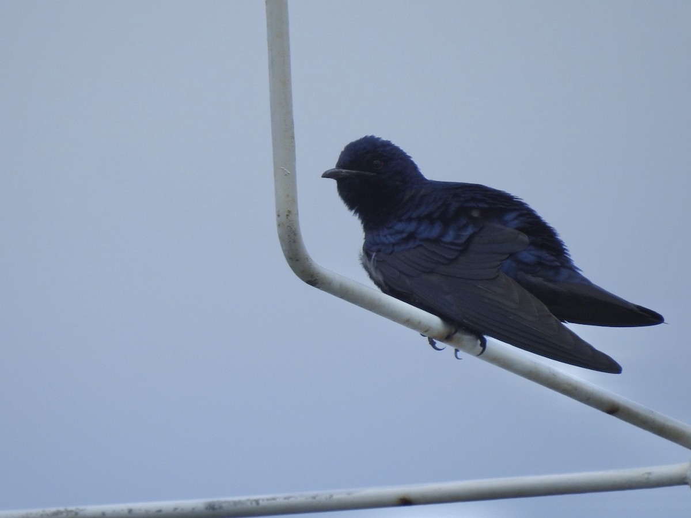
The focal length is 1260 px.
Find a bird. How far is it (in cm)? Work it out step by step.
Pixel: (473, 256)
Edge pixels: (327, 171), (619, 367)
Apparent size = √((619 - 327)² + (367 - 171)²) = 352 px
True size ≈ 17.0 cm
Depth = focal length · true size / apparent size = 1260 · 17.0 / 352 = 60.9 cm
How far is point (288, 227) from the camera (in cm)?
42.8
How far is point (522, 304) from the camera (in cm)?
56.0
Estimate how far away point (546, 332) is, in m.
0.541
